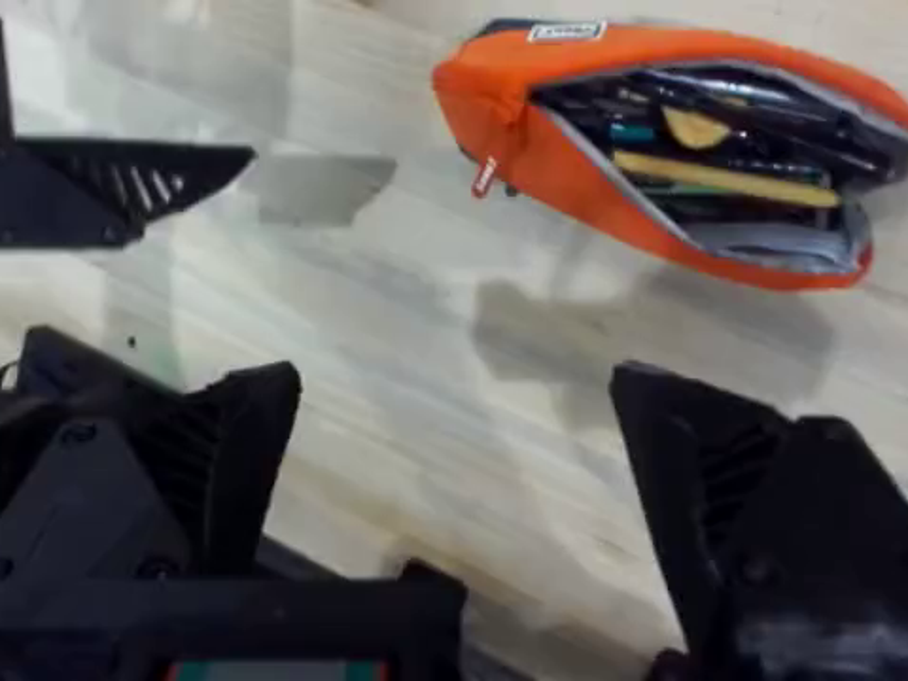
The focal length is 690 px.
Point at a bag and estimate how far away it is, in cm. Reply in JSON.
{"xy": [593, 173], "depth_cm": 30.8}
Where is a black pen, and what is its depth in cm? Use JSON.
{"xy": [697, 99], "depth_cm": 33.1}
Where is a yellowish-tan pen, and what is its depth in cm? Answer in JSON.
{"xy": [725, 180], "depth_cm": 33.9}
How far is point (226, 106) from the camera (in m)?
0.449
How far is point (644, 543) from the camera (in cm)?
43.0
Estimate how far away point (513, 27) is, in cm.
38.2
